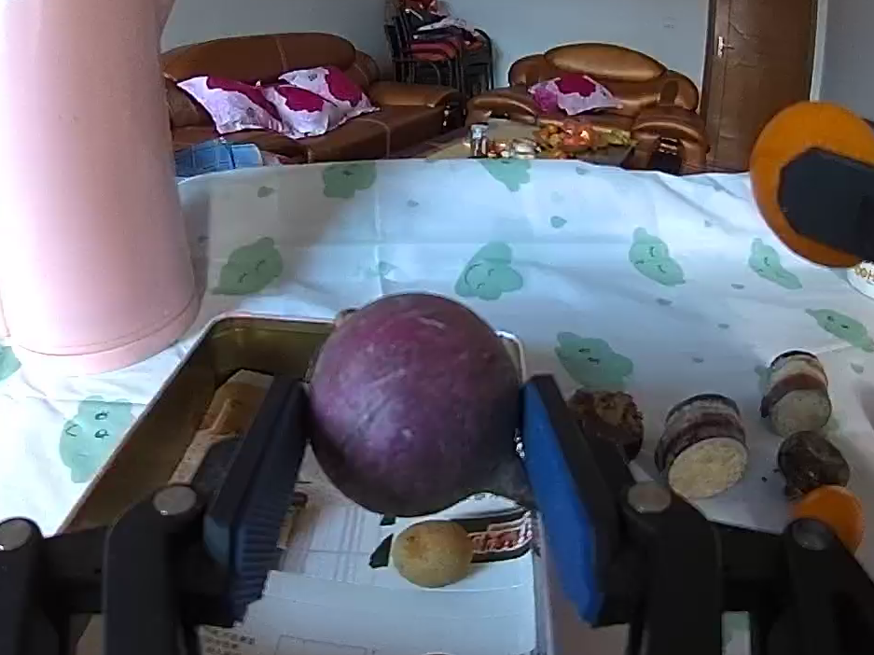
Suppose the tall pink plastic kettle got nudged directly away from the purple fruit at <416, 383>. Would it move to the left or right in the image? Answer: Left
After trading the spots of the purple fruit at <416, 383> and the tall pink plastic kettle, which way would the purple fruit at <416, 383> have moved in the picture, right or left? Answer: Left
Using a camera frame where z increases straight out from the lens, is the z value of the smooth round orange at <814, 122> smaller than that of the tall pink plastic kettle? Answer: Yes
Reading the photo as a north-up map, which of the purple fruit at <416, 383> or the smooth round orange at <814, 122> would you reach first when walking in from its northern edge? Answer: The smooth round orange
If the smooth round orange at <814, 122> gets picked up only if it is not closer to the camera than the tall pink plastic kettle, does the smooth round orange at <814, 122> get picked up? Answer: No
